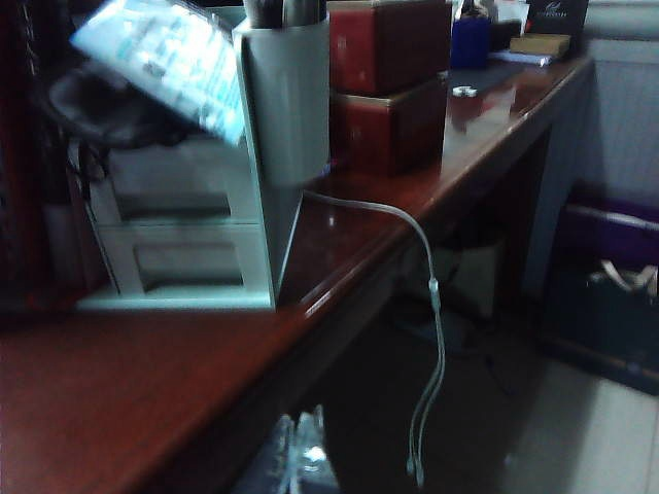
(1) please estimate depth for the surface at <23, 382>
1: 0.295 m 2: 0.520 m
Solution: 1
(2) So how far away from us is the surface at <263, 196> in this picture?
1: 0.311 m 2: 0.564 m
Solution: 1
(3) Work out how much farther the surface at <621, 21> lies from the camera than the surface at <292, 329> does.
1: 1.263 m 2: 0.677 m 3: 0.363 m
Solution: 2
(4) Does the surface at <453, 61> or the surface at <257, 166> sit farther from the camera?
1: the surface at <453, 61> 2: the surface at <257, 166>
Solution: 1
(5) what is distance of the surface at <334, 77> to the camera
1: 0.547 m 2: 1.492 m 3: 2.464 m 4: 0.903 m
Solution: 1
